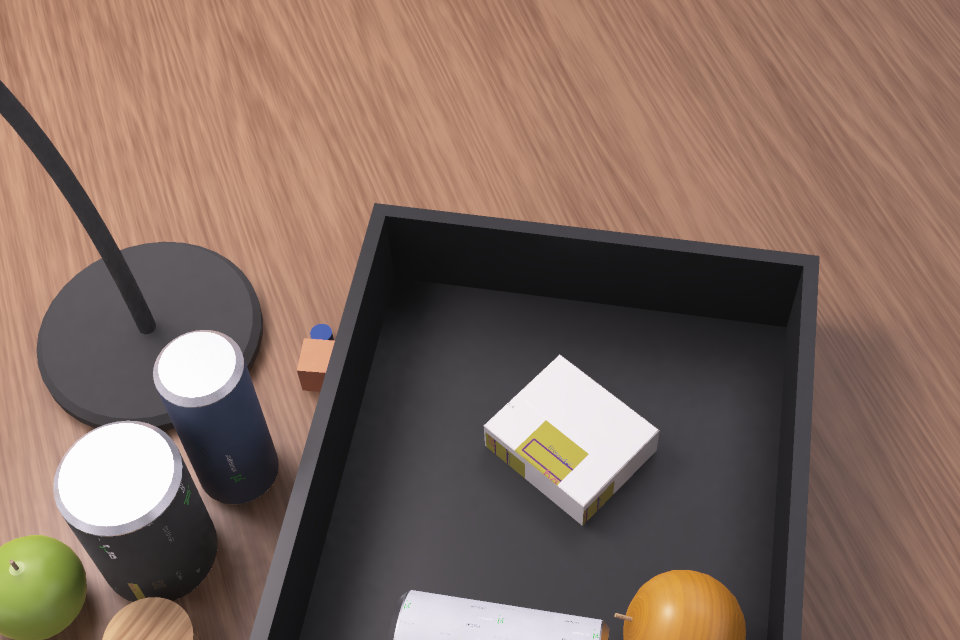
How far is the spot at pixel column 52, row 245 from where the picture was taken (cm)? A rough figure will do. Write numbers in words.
one hundred centimetres
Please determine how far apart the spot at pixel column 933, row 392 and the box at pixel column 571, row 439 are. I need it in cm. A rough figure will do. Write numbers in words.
twenty-five centimetres
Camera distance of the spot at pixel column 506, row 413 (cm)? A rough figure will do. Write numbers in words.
eighty-six centimetres
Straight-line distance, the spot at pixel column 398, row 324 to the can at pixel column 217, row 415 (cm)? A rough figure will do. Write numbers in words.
twenty centimetres
